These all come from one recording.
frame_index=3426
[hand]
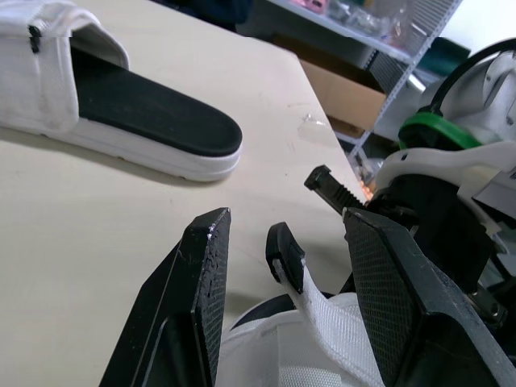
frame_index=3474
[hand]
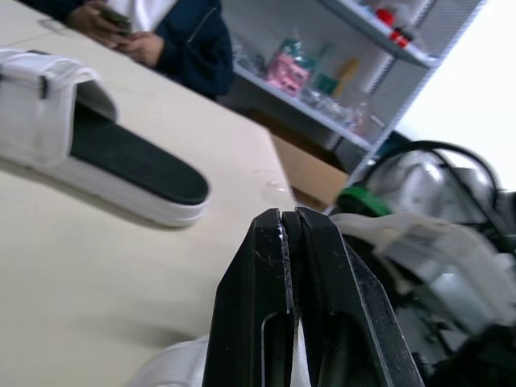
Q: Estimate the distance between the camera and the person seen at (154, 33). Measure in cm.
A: 91.9 cm
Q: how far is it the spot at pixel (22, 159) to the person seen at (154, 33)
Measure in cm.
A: 83.3 cm
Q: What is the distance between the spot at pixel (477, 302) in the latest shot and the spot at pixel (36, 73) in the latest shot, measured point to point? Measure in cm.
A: 28.4 cm
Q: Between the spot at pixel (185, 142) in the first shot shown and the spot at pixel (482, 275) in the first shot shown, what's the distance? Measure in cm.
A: 20.4 cm
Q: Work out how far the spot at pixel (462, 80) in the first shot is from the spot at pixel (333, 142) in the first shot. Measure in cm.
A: 22.9 cm
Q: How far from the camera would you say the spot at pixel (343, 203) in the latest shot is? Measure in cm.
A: 20.0 cm
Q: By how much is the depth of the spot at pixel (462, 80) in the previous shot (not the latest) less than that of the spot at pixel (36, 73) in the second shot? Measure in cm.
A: 4.4 cm
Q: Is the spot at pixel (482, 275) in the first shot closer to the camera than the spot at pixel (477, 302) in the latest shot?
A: no
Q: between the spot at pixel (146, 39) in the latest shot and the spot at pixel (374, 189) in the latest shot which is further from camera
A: the spot at pixel (146, 39) in the latest shot
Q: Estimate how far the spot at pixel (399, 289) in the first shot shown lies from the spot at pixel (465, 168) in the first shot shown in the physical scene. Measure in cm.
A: 9.8 cm
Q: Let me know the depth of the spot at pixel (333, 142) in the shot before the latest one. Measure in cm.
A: 39.7 cm
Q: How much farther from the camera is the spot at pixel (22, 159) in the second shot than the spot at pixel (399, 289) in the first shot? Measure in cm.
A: 16.5 cm
